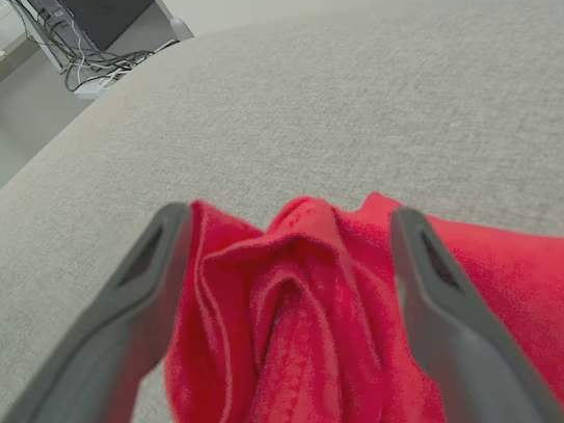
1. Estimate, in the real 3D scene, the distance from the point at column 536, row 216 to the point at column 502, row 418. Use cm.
12.5 cm
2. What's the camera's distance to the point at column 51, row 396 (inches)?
2.6 in
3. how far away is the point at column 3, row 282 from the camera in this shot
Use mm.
323 mm
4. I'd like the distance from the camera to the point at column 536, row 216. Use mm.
172 mm
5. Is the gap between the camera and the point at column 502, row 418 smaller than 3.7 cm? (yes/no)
No
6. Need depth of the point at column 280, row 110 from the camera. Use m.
0.313 m
